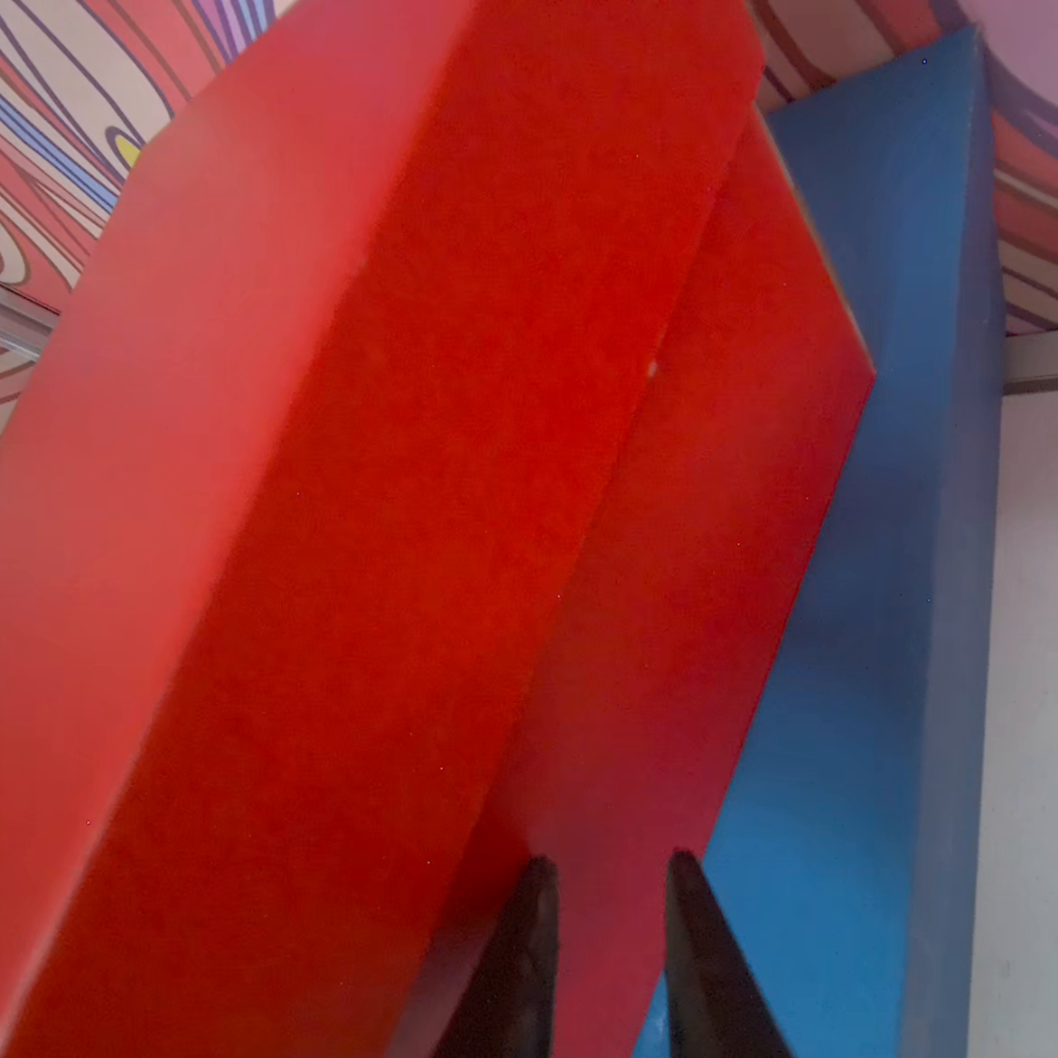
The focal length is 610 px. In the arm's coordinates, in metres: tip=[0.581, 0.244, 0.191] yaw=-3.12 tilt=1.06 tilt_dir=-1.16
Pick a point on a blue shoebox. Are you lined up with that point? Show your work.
Blue shoebox: pixel (884, 564)
Spot straight below the gripper: (758, 885)
Offset right in the picture ~ 0.038 m
Offset up in the picture ~ 0.062 m
Picture right, in the arm's axes = (cos(yaw), sin(yaw)) = (cos(-3.12), sin(-3.12)) = (-1.000, -0.022)
Picture up, in the arm's axes = (-sin(yaw), cos(yaw)) = (0.022, -1.000)
Move = offset right * picture right + offset up * picture up = 0.038 * (-1.000, -0.022) + 0.062 * (0.022, -1.000) = (-0.037, -0.063) m
New position = tip + move = (0.581, 0.244) + (-0.037, -0.063) = (0.544, 0.181) m
Length of the move = sqrt((-0.037)**2 + (-0.063)**2) = 0.073 m
Lined up (within 0.02 m)? 0.073 >= 0.02, so no
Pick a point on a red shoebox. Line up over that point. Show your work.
Red shoebox: pixel (292, 516)
Spot straight below the gripper: (758, 885)
Offset right in the picture ~ 0.005 m (as if seen from straight overhead; perspective puts the point's pixel left of the landing spot)
Offset up in the picture ~ 0.030 m
Picture right, in the arm's axes = (cos(yaw), sin(yaw)) = (cos(-3.12), sin(-3.12)) = (-1.000, -0.022)
Picture up, in the arm's axes = (-sin(yaw), cos(yaw)) = (0.022, -1.000)
Move = offset right * picture right + offset up * picture up = 0.005 * (-1.000, -0.022) + 0.030 * (0.022, -1.000) = (-0.004, -0.030) m
New position = tip + move = (0.581, 0.244) + (-0.004, -0.030) = (0.577, 0.214) m
Length of the move = sqrt((-0.004)**2 + (-0.030)**2) = 0.030 m
Lined up before moving (within 0.02 m)? 0.030 >= 0.02, so no
